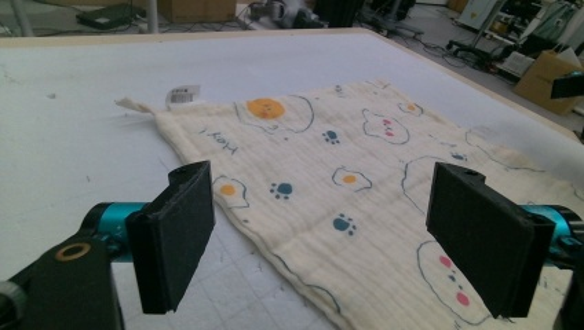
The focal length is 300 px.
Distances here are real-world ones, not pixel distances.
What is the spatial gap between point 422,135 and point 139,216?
1.011ft

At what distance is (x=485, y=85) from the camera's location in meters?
2.529

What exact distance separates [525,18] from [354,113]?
4.413 m

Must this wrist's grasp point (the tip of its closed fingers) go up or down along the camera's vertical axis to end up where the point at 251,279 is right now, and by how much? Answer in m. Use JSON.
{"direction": "down", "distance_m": 0.053}

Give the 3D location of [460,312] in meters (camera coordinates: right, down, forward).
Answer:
(0.096, 0.084, 0.168)

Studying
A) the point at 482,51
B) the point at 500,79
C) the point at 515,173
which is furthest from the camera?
the point at 482,51

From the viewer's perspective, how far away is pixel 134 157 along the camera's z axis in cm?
20.3

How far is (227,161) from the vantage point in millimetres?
220

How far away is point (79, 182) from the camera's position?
0.178 m

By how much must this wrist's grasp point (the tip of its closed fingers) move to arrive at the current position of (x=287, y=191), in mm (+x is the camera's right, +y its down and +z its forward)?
(-13, 11, 97)

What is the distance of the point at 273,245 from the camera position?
0.175 metres

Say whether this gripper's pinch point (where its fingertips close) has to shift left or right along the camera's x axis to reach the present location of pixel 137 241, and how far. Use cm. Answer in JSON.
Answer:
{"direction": "left", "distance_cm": 4.3}

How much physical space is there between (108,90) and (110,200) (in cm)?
12.8

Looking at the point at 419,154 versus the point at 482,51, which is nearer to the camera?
the point at 419,154

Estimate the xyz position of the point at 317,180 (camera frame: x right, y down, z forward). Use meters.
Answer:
(0.019, 0.012, 0.226)

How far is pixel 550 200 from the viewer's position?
27.7 centimetres

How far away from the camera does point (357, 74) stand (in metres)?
0.405

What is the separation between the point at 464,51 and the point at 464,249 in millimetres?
3721

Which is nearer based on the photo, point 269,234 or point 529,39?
point 269,234

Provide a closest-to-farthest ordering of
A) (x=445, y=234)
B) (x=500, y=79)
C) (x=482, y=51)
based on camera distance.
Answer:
1. (x=445, y=234)
2. (x=500, y=79)
3. (x=482, y=51)

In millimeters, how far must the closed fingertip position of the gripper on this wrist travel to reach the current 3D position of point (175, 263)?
59

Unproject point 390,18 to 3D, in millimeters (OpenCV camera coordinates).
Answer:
(1049, -1568, 3176)

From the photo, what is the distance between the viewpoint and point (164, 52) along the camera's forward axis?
32.8 cm

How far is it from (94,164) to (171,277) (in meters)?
0.160

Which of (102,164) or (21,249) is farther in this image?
(102,164)

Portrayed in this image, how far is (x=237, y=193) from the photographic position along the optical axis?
0.654 ft

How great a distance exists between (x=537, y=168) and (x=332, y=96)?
23.2 centimetres
